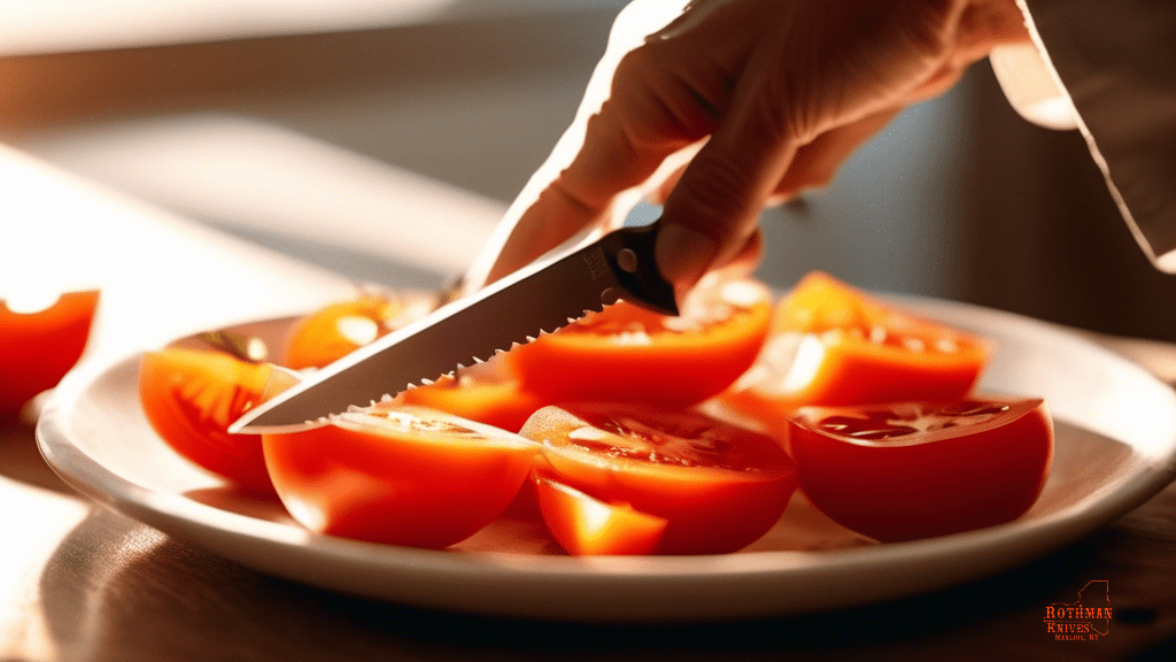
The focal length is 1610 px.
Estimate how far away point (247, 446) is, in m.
0.434
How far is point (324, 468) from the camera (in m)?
0.389
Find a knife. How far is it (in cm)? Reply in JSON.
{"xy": [477, 328], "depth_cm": 42.8}
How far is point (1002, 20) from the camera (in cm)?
54.5
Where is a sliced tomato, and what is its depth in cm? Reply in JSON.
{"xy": [670, 469], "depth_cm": 39.2}
